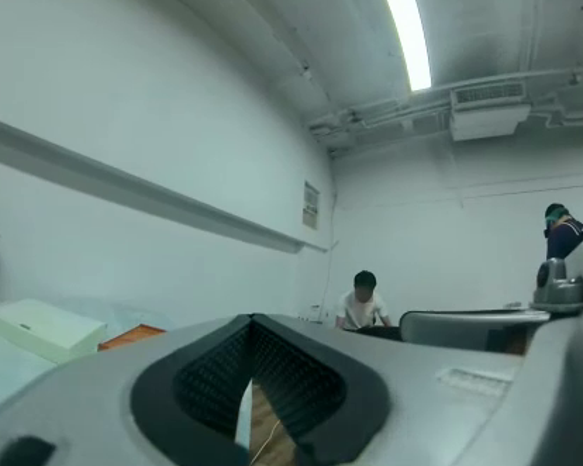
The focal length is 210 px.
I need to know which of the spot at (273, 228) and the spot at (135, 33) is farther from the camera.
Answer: The spot at (273, 228) is farther.
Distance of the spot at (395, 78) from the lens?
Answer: 1.99m from the camera.
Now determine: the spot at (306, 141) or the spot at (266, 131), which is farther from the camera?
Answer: I think the spot at (306, 141).
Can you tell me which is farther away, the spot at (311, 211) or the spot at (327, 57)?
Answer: The spot at (311, 211) is further away.
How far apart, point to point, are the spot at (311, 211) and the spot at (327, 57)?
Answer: About 1.77m.
